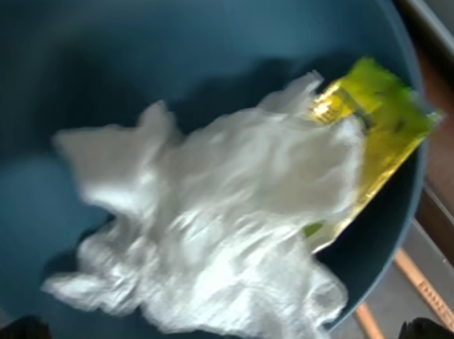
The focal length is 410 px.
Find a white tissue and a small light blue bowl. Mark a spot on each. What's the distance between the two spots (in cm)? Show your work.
White tissue: pixel (199, 257), depth: about 16.5 cm
Small light blue bowl: pixel (64, 47), depth: about 19.3 cm
Gap in the image plane: about 11.7 cm
Depth gap = 19.3 - 16.5 = 2.8 cm
Straight-line distance = sqrt(gap in the image plane^2 + depth gap^2) = sqrt(11.7^2 + 2.8^2) = 12.0 cm
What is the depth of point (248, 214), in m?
0.16
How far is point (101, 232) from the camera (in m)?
0.19
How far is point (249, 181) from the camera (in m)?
0.17
